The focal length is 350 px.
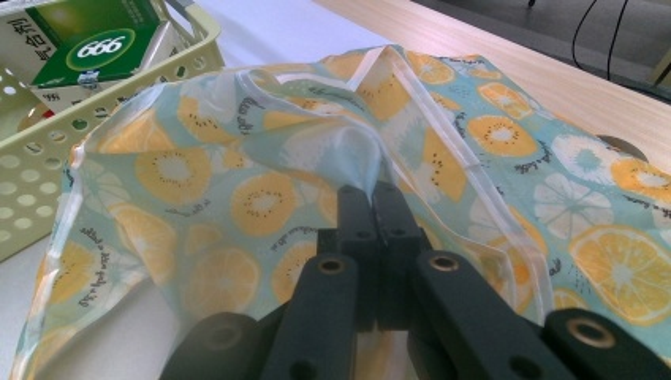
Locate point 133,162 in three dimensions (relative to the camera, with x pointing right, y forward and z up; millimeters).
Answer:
(-96, 164, 13)

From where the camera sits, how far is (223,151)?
165 mm

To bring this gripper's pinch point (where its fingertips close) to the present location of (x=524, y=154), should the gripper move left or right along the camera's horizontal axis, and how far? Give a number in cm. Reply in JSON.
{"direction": "right", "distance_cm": 11.4}

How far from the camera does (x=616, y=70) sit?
1.174 meters

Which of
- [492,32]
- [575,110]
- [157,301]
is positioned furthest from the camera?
[492,32]

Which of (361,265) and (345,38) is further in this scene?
(345,38)

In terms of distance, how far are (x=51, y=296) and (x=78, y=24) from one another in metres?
0.248

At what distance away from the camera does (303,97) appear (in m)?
0.167

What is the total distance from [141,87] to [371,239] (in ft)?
0.726

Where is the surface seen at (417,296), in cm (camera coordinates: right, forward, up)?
(1.8, 7.5, -2.3)

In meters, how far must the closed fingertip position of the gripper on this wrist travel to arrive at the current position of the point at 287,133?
0.063

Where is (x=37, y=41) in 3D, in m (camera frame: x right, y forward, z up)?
(-0.265, 0.305, 0.132)

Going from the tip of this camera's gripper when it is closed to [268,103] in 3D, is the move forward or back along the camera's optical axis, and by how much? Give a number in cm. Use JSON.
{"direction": "forward", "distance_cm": 4.0}

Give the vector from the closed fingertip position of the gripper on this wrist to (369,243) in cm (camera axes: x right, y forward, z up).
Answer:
(-0.1, -3.2, -0.6)

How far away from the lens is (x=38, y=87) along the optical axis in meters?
0.242

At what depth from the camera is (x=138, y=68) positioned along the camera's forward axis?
23.5cm

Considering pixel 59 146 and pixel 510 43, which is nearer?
pixel 59 146

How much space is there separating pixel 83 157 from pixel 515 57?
37.1 cm

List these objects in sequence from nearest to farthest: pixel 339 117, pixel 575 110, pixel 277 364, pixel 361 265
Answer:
pixel 277 364 → pixel 361 265 → pixel 339 117 → pixel 575 110

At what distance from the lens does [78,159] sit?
0.161 m

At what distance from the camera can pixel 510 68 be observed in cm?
33.3

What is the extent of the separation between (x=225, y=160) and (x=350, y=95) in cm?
6.9

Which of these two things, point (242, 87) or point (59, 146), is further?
point (59, 146)

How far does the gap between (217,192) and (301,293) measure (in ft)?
0.384

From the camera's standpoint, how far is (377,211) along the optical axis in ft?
0.309

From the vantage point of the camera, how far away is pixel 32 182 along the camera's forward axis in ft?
0.748

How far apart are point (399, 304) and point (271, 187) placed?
0.326 feet
